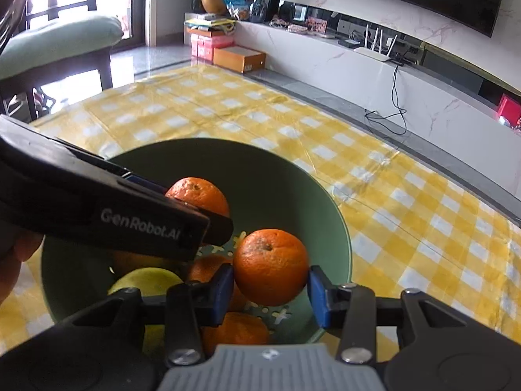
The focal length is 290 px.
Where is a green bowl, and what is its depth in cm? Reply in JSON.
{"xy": [266, 190], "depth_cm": 24.7}
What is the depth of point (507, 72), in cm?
111.3
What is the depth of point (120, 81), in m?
1.616
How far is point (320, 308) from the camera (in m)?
0.103
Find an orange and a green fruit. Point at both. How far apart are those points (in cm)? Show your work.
Orange: pixel (270, 262), depth ≈ 13.3 cm
Green fruit: pixel (150, 280), depth ≈ 16.4 cm
Gap across the image ≈ 7.6 cm
Depth gap = 16.4 − 13.3 = 3.1 cm
Distance = √(gap across the image² + depth gap²) = √(7.6² + 3.1²) = 8.2 cm
